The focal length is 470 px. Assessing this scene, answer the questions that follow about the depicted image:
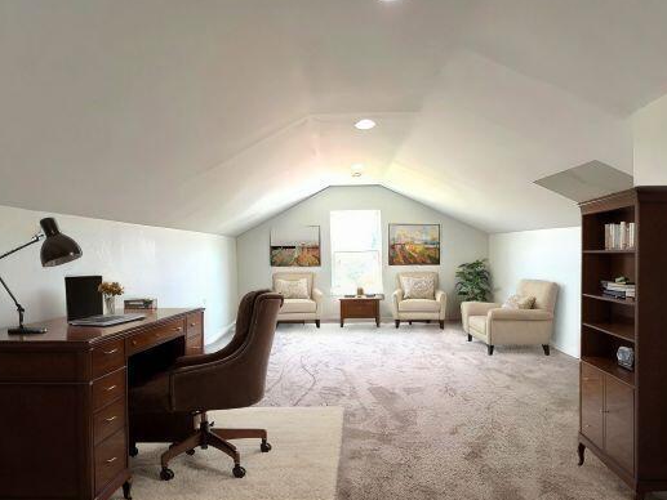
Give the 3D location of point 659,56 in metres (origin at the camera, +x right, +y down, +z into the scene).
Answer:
(1.55, -0.92, 2.26)

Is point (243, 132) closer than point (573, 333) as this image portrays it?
Yes

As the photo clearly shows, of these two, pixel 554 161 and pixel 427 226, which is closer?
pixel 554 161

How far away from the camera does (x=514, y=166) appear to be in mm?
4793

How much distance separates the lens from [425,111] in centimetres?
423

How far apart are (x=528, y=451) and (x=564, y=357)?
3.10 m

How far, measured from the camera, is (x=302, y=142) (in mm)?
4907

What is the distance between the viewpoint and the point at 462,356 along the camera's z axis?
19.2 ft

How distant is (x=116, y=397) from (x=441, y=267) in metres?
7.43

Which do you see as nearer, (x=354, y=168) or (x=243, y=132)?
(x=243, y=132)

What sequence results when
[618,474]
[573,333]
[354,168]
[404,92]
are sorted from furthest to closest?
[354,168] > [573,333] > [404,92] > [618,474]

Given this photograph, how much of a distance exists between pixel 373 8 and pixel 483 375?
382 cm

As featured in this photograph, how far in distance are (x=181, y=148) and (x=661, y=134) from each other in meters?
2.99

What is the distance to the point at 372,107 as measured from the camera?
407cm

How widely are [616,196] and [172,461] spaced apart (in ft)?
10.00

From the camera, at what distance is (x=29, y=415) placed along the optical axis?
210 cm

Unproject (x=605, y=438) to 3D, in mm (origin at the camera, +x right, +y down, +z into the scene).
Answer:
(1509, 1048, 2584)

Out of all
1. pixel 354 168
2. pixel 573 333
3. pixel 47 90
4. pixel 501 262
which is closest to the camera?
pixel 47 90

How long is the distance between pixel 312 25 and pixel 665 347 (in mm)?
2405

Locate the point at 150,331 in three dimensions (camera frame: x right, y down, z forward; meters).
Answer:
(-1.08, 0.49, 2.75)

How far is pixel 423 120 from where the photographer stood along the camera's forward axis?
177 inches

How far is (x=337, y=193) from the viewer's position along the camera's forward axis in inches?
360

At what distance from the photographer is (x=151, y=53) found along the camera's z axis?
2147 millimetres
